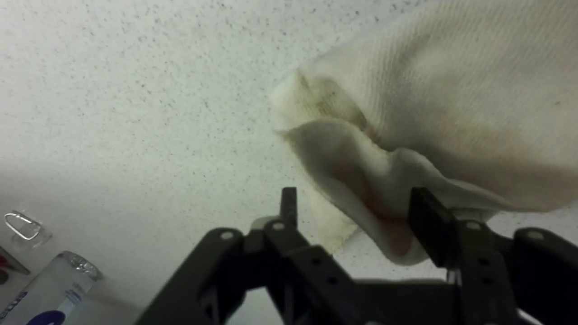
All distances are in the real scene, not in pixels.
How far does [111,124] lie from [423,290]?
0.274 metres

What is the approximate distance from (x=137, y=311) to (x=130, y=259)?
0.712ft

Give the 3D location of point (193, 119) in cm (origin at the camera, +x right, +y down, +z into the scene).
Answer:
(-7.1, -3.2, 24.3)

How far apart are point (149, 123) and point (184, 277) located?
19.6 centimetres

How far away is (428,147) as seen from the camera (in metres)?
0.170

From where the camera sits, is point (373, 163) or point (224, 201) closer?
point (373, 163)

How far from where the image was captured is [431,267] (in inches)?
10.11

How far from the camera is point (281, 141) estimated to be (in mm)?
226

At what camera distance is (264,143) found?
23.4 centimetres

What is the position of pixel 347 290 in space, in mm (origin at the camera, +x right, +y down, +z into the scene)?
(14, 32, 83)

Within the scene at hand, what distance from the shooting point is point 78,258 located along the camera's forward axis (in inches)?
20.58

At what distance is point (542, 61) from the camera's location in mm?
135

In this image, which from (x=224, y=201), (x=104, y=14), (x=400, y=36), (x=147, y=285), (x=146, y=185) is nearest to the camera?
(x=400, y=36)

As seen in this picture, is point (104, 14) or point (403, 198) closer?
point (403, 198)

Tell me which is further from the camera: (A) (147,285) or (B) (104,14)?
(A) (147,285)

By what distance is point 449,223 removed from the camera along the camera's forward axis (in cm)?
12.9

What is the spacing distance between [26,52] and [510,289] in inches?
13.20

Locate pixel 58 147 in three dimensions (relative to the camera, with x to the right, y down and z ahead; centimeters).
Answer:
(-23.2, -1.6, 33.3)

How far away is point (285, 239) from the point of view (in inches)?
4.52

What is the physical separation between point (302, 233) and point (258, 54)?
161 mm

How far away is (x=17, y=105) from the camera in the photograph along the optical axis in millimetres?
310

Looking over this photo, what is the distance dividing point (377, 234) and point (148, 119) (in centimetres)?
19.1

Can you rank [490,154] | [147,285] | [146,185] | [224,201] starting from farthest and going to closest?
[147,285] → [146,185] → [224,201] → [490,154]
